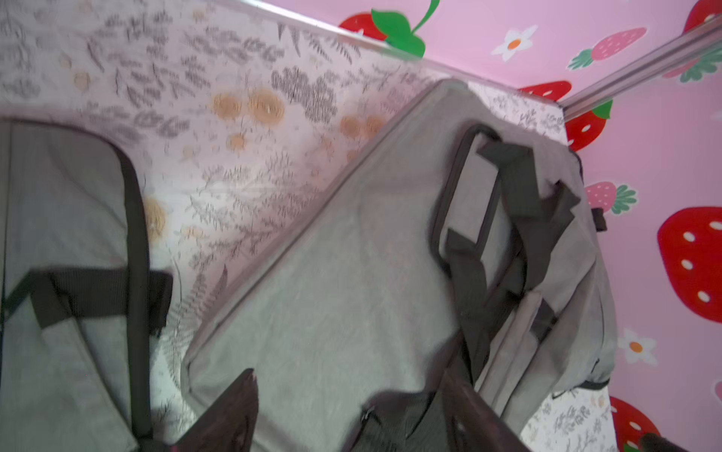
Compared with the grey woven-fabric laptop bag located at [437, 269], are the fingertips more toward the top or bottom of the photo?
The fingertips are closer to the bottom edge than the grey woven-fabric laptop bag located at [437, 269].
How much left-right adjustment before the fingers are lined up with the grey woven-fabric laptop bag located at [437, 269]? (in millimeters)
Should be 83 mm to the right.
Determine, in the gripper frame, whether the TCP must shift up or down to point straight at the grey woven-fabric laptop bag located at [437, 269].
You'd move down.
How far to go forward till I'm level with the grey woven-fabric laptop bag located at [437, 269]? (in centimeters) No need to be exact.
Something like 15 cm.
